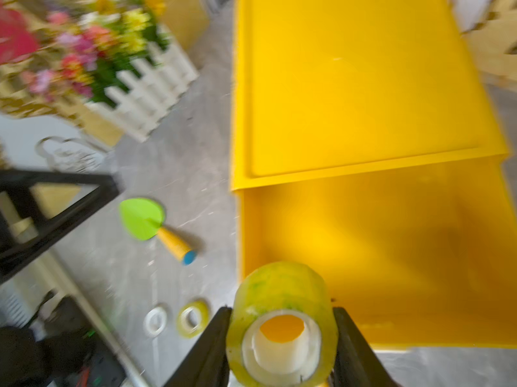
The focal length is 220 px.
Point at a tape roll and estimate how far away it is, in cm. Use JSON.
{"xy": [291, 358], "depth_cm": 8.4}
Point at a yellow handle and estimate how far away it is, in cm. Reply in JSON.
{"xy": [179, 249], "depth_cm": 37.2}
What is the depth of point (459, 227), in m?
0.190
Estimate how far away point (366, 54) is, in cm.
17.9
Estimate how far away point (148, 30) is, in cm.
39.7
